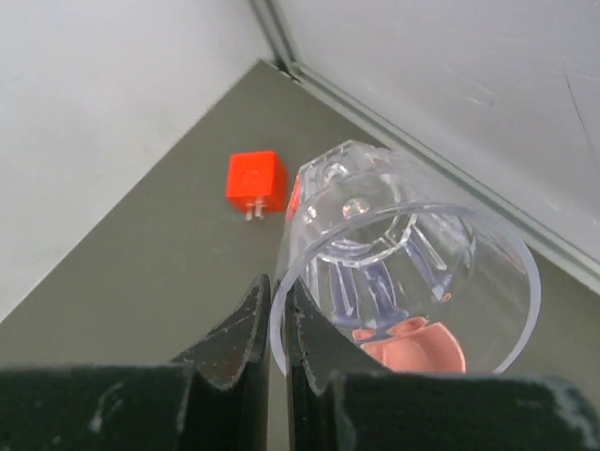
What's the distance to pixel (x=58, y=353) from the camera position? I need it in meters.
0.578 m.
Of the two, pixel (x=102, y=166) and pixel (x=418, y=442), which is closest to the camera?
Pixel (x=418, y=442).
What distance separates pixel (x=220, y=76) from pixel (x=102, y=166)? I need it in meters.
0.213 m.
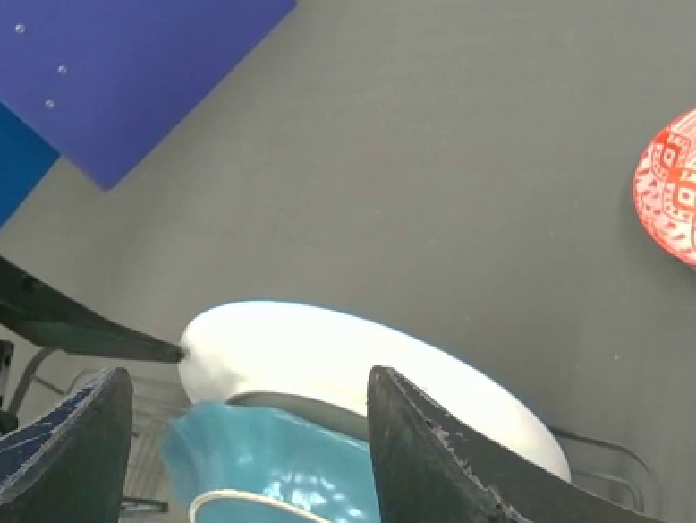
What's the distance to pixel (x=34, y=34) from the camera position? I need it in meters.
0.592 m.
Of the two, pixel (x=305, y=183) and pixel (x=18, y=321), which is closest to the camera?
Pixel (x=18, y=321).
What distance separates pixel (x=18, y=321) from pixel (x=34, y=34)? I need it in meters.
0.404 m.
